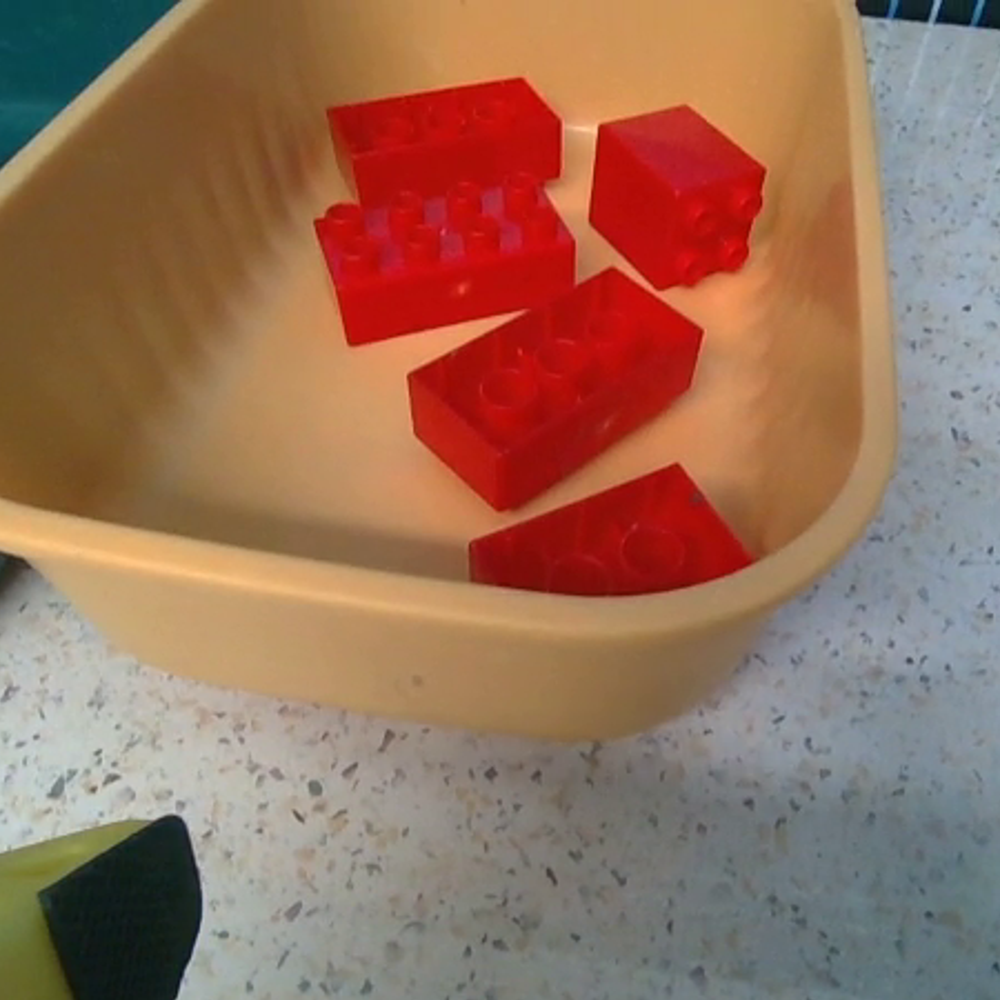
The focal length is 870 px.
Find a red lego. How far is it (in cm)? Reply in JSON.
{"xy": [676, 194], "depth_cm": 22.6}
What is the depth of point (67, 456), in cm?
17.6
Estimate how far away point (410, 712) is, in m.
0.151
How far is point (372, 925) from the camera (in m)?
0.149
